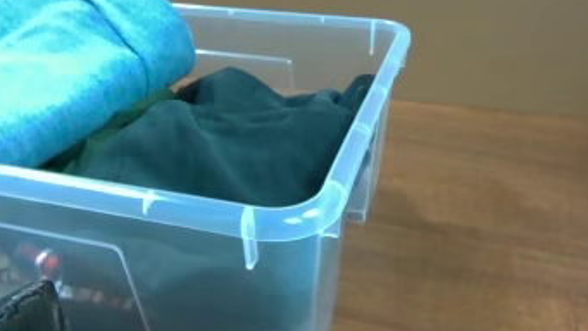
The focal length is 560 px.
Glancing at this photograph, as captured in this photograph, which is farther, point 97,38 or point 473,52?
point 473,52

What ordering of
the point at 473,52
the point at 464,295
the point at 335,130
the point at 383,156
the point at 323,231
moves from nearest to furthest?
the point at 323,231 → the point at 335,130 → the point at 464,295 → the point at 383,156 → the point at 473,52

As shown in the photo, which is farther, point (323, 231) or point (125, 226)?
point (125, 226)

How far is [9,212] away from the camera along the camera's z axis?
263 mm

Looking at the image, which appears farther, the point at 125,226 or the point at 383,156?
the point at 383,156

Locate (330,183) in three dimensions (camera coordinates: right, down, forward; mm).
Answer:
(15, 7, 228)

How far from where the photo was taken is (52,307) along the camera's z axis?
9.7 cm

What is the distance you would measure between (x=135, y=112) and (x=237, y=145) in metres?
0.118

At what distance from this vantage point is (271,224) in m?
0.211

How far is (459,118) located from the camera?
584mm

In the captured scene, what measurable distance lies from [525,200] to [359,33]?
7.58 inches

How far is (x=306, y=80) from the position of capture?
46.6 cm

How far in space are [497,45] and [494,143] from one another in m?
0.113

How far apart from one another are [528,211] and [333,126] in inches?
8.73

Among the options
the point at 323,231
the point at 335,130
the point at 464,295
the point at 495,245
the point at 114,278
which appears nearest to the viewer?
the point at 323,231

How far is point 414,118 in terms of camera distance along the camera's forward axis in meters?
0.587

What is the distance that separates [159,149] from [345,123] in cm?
10.6

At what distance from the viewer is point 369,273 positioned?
15.13 inches

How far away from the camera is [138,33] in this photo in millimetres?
404

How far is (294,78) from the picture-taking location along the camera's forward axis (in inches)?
18.47

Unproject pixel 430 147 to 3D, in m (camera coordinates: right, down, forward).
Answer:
(0.132, -0.018, 0.530)

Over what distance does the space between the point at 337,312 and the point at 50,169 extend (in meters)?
0.195

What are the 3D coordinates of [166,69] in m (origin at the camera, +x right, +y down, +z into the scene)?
(-0.093, -0.071, 0.419)
